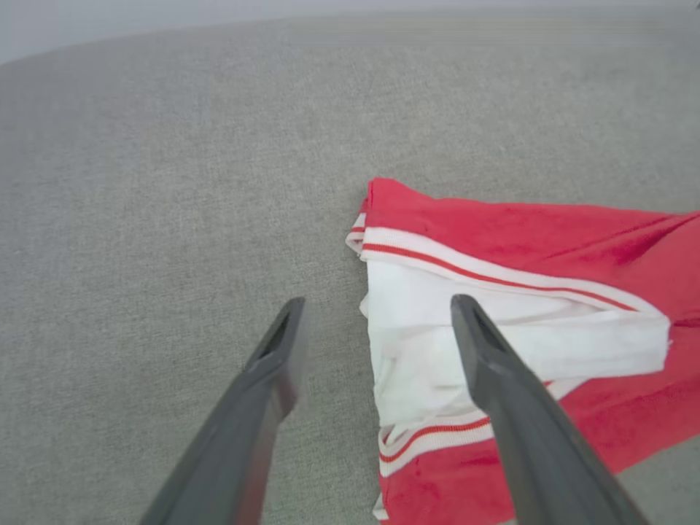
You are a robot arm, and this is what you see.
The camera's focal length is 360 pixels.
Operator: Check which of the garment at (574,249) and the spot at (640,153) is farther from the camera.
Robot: the spot at (640,153)
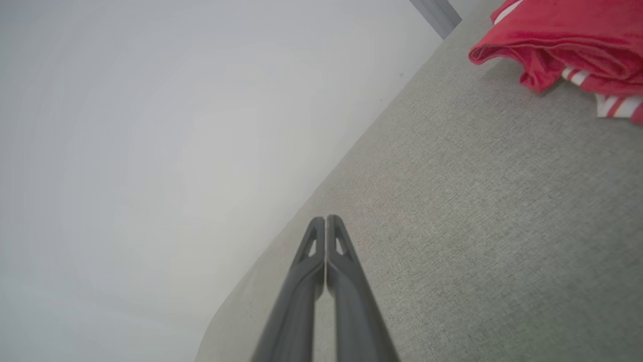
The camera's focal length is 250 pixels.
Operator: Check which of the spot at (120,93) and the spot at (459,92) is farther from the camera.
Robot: the spot at (120,93)
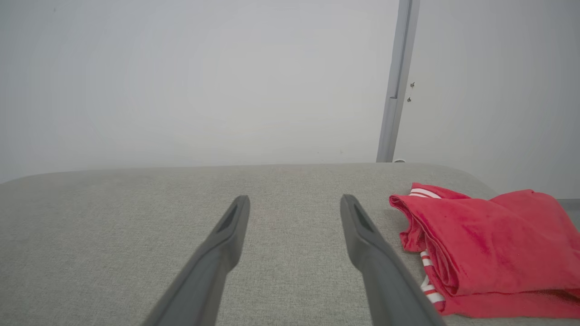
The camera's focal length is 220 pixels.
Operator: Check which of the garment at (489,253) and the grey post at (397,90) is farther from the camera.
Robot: the grey post
